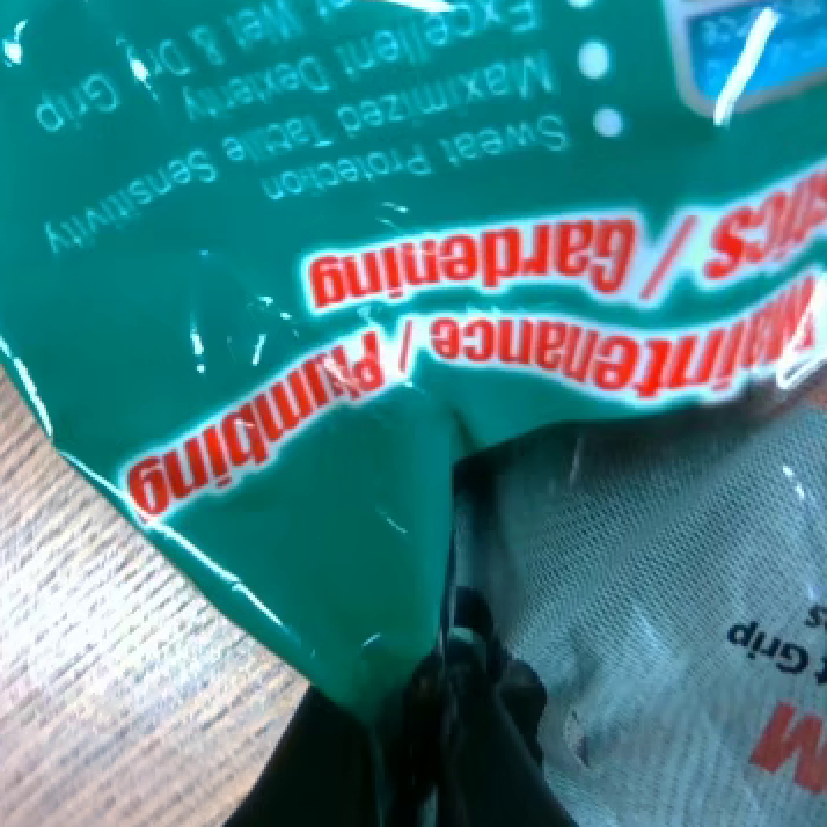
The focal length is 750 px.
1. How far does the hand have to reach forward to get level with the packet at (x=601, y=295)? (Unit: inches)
0.5 inches
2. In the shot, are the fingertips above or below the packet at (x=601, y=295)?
below
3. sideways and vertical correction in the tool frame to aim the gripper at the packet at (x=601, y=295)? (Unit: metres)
0.023 metres to the right; 0.047 metres up
